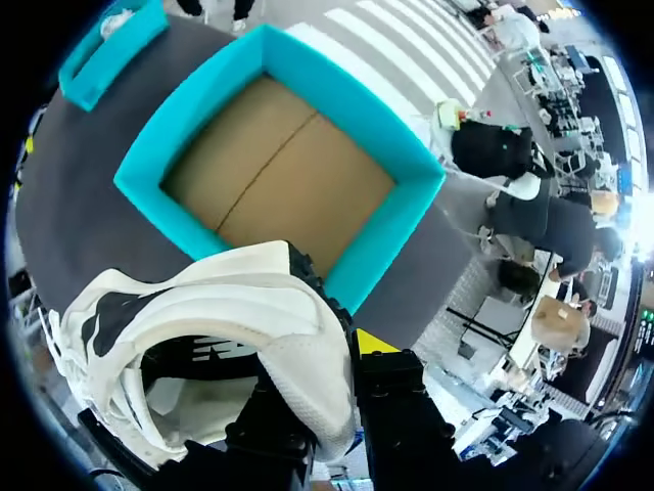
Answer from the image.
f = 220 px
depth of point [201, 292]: 0.076 m
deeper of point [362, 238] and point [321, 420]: Point [362, 238]
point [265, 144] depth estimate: 0.321 m
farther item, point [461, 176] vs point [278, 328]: Point [461, 176]
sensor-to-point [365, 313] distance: 0.449 m
